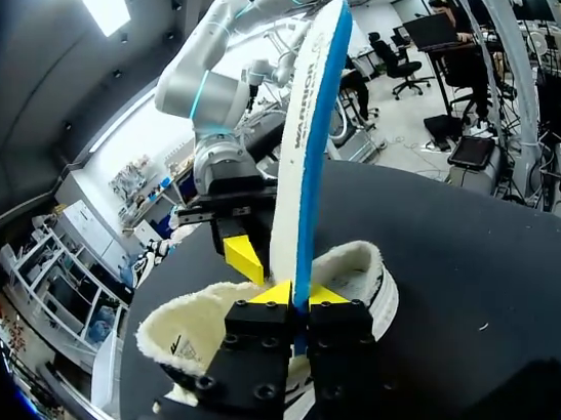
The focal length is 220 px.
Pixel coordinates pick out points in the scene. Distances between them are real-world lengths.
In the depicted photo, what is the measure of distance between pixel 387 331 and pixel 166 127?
482.2 centimetres

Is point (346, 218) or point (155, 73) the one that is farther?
point (155, 73)

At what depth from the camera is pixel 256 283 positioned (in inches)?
5.78

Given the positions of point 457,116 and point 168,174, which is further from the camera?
point 168,174

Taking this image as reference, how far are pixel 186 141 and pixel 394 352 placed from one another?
471.2cm

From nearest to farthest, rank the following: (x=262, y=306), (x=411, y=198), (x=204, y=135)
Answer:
(x=262, y=306) → (x=411, y=198) → (x=204, y=135)

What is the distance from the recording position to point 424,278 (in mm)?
150

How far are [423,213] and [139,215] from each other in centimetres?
481.2

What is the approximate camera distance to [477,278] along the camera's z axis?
11.3cm

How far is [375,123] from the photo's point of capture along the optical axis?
2.41m

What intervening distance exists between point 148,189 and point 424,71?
600.4cm

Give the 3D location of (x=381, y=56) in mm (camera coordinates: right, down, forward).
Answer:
(1554, -2474, 2557)

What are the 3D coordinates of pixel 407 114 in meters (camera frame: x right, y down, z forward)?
(1.530, -1.176, 2.125)

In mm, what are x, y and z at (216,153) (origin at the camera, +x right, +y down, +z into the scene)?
(-91, -80, 292)

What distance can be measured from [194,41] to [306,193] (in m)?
0.38

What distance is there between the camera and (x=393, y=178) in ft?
0.88

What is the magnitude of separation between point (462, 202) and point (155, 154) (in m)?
4.87

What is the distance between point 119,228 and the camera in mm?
3653

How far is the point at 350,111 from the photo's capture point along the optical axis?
90.59 inches

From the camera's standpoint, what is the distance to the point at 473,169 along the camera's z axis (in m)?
0.63

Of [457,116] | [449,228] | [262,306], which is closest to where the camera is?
[262,306]

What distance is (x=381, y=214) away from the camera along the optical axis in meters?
0.24
